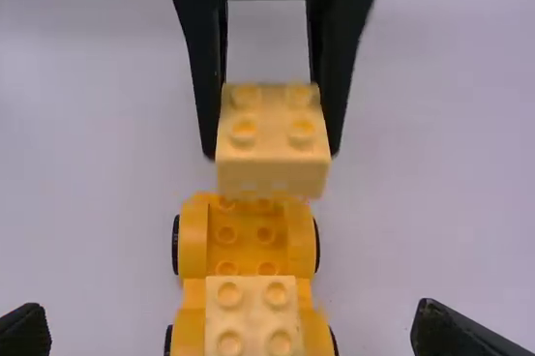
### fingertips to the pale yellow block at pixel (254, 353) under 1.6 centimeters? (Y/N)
N

